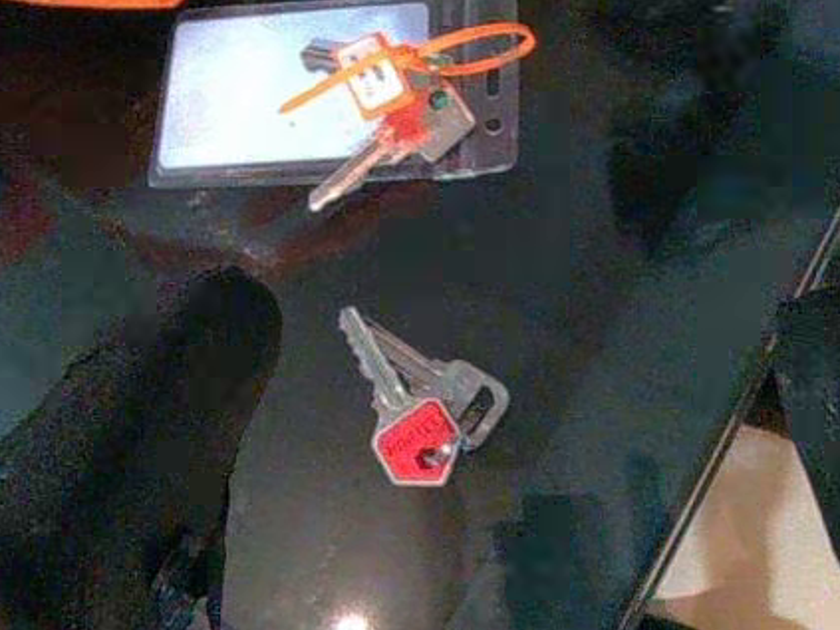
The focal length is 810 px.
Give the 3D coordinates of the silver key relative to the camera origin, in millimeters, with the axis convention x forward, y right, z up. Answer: (213, 7, -38)
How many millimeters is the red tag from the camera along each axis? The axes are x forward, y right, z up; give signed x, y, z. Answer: (208, -8, -50)
